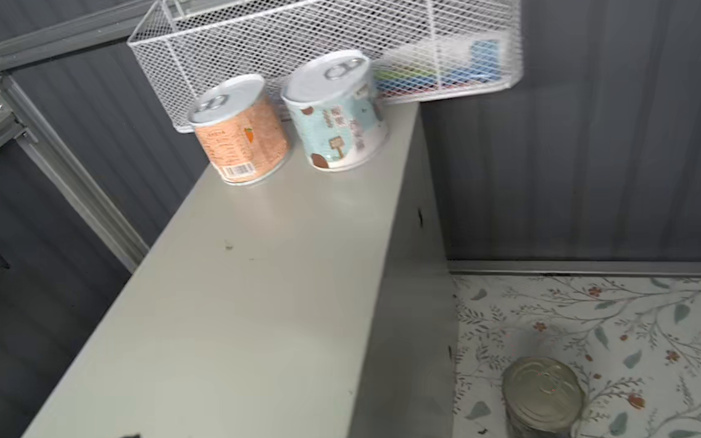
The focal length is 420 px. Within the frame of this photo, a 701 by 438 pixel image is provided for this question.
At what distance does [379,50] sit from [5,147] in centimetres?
72.8

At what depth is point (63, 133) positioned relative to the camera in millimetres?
758

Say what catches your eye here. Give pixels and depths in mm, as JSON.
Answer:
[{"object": "dark can", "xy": [543, 394], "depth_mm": 420}]

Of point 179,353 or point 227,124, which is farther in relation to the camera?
point 227,124

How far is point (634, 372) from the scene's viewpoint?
513 millimetres

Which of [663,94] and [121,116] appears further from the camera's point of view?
[121,116]

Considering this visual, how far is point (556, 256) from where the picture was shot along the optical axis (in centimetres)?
67.4

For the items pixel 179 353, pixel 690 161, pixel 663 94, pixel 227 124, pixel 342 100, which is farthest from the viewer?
pixel 690 161

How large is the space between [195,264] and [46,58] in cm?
56.4

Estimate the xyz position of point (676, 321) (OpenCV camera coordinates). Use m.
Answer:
(0.409, 0.122, 0.541)

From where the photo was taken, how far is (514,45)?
0.361 meters

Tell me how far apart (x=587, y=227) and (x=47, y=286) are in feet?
3.118

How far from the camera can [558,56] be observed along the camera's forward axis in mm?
472

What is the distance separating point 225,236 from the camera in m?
0.328

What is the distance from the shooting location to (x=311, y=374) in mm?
224

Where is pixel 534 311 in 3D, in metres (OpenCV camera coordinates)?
(0.259, 0.123, 0.601)

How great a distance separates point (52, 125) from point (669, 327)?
1.017 meters

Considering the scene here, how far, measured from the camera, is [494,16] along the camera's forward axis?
1.127 ft
